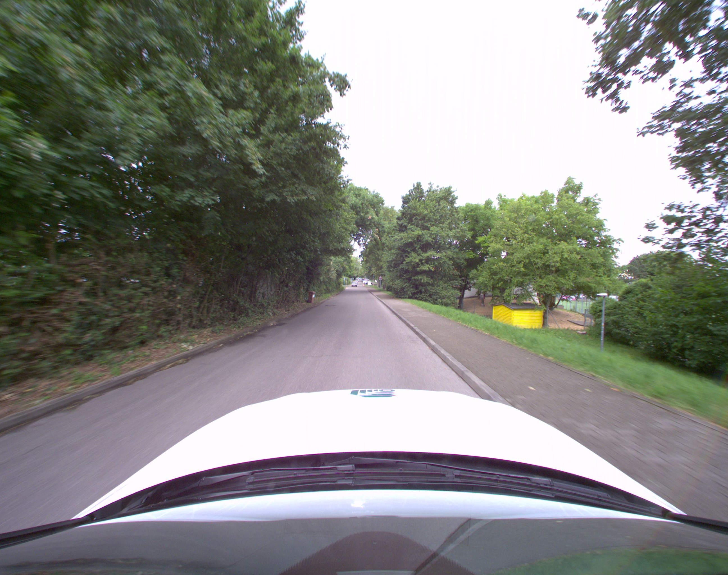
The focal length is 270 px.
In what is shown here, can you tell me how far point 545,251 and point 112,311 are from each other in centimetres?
3161

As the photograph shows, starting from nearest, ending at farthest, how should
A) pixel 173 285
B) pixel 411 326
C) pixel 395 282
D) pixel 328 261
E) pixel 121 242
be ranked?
pixel 121 242 → pixel 173 285 → pixel 411 326 → pixel 328 261 → pixel 395 282

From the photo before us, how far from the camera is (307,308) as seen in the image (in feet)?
58.0

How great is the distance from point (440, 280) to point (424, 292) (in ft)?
8.22

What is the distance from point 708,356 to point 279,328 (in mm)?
19805

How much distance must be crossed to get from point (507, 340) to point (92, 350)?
8.73 meters

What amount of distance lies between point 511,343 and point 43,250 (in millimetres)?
9297

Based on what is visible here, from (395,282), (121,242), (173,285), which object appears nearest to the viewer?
(121,242)

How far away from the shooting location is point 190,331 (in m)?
7.27

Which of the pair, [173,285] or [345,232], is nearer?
[173,285]

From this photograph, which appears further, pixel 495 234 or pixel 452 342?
pixel 495 234

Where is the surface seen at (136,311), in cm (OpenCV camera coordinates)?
(-484, 52, 568)

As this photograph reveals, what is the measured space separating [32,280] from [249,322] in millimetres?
6440

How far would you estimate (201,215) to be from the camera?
6090 mm

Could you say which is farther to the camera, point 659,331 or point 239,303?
point 659,331

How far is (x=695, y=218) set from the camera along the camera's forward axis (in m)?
7.17

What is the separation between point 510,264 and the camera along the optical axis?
26027 mm

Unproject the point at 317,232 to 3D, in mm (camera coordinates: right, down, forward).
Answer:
(-2185, -2211, 11479)

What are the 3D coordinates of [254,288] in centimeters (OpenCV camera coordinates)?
(-476, 9, 1127)

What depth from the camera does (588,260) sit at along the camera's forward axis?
23.9m

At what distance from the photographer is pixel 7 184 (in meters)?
3.36

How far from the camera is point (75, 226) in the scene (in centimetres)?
422

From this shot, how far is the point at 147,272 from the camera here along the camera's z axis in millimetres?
5893
